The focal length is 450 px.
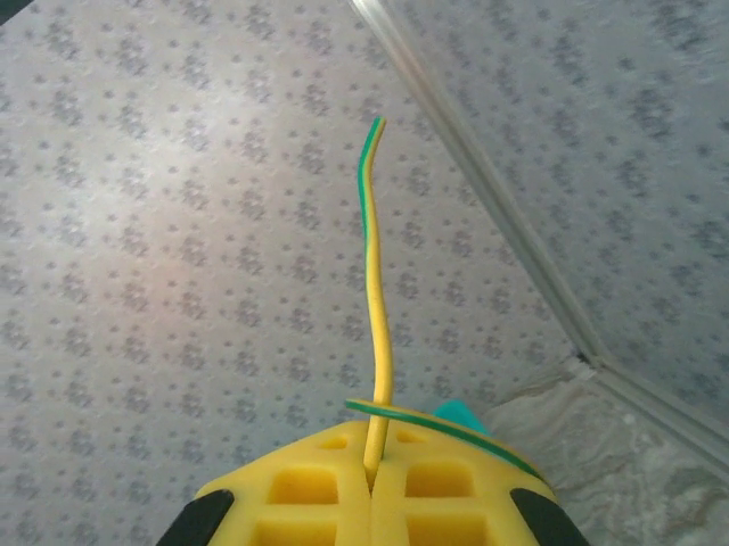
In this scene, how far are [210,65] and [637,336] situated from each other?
0.73 m

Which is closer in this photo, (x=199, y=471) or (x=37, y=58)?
(x=37, y=58)

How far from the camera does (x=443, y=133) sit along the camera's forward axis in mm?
686

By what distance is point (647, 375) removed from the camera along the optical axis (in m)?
0.71

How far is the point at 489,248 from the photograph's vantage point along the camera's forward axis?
761 mm

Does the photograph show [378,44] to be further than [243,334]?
No

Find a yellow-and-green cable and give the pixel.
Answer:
(376, 307)

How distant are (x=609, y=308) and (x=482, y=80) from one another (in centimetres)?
38.6

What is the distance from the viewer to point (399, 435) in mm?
83

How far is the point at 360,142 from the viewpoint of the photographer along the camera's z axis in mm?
689

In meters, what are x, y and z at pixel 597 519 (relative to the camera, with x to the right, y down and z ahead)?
(0.289, 0.307, 0.549)

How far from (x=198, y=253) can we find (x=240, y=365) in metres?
0.20

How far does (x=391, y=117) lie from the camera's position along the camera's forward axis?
2.258 ft

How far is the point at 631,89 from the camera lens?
1.158ft

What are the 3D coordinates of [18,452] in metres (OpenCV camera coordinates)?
(-0.557, 0.287, 0.706)

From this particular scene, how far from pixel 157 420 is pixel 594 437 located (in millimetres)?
684

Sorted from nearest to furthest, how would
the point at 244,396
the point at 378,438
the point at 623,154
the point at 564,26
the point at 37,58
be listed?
1. the point at 378,438
2. the point at 564,26
3. the point at 623,154
4. the point at 37,58
5. the point at 244,396

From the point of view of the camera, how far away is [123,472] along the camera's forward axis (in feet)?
2.43
